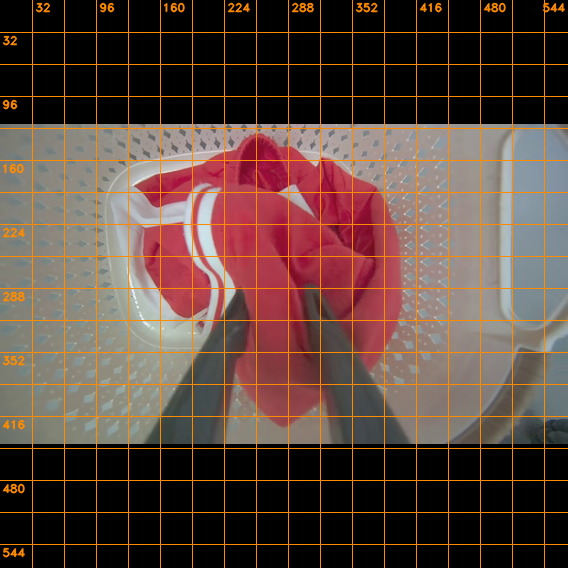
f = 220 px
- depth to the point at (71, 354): 15.2 centimeters
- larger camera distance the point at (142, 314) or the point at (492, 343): the point at (142, 314)
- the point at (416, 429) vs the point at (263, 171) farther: the point at (263, 171)
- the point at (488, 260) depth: 12.4 centimeters
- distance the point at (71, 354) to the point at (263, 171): 21.0 centimeters
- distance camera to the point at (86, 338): 16.7 centimeters
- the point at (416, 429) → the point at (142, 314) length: 24.0 centimeters
